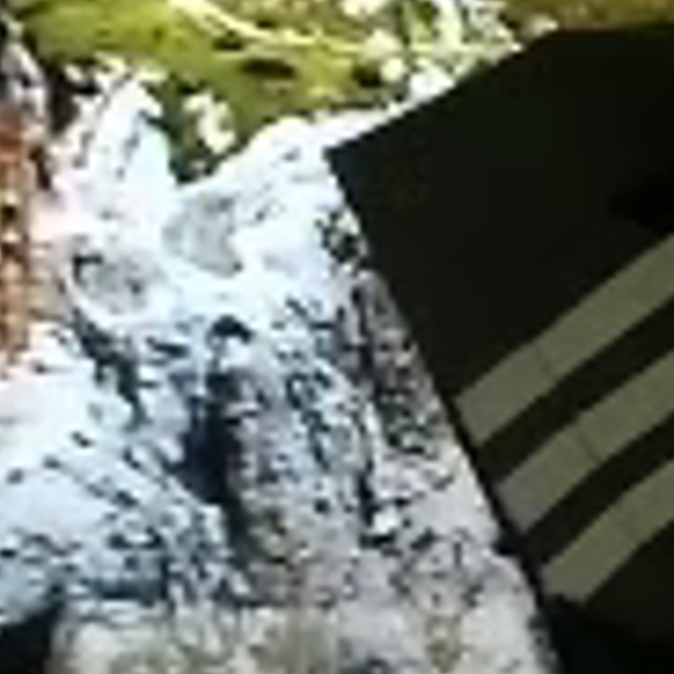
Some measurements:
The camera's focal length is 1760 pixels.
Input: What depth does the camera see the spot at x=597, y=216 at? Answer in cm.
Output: roughly 36.0 centimeters
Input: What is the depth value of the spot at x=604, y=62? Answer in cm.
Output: roughly 35.4 centimeters
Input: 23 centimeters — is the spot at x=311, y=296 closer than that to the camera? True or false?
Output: false
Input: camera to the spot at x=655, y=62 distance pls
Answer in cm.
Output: roughly 35.6 centimeters
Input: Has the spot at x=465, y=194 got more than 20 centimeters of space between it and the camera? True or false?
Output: true
